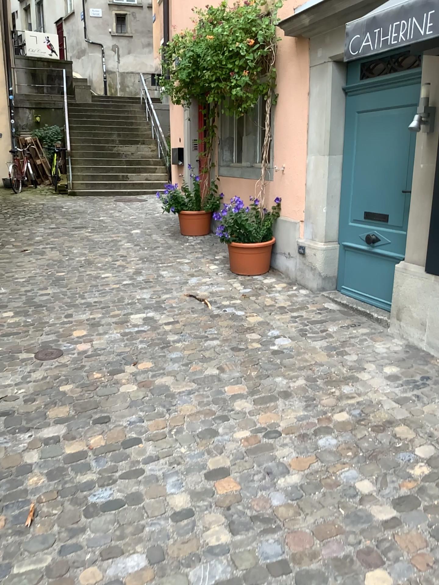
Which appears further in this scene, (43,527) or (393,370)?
(393,370)

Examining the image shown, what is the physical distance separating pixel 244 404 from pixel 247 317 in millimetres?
1305

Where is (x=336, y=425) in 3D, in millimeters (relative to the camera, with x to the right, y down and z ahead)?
(631, 747, 2619)

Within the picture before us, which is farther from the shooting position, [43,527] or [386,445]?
[386,445]

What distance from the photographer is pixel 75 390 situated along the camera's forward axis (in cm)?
297

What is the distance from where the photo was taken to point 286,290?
4715mm

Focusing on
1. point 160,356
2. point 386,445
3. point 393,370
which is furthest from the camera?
point 160,356

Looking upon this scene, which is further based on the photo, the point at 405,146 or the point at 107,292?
the point at 107,292

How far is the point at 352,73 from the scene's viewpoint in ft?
13.5

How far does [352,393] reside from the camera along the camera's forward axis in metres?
2.92

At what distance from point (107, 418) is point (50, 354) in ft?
3.12

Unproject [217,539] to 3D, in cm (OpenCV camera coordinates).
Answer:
(-1, 99, 191)

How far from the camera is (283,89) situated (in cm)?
493

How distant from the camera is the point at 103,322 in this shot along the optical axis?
397 cm

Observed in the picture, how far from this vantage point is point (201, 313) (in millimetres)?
4160

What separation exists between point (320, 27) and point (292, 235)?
187cm

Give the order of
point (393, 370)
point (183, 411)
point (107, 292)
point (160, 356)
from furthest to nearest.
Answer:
point (107, 292), point (160, 356), point (393, 370), point (183, 411)

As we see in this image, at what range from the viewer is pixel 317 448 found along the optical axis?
8.00 feet

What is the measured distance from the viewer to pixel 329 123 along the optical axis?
436 cm

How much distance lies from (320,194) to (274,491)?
10.1 feet

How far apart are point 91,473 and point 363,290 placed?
285cm

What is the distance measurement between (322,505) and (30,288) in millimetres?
3614

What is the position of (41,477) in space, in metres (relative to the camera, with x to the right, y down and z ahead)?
(-0.82, 0.89, 2.26)
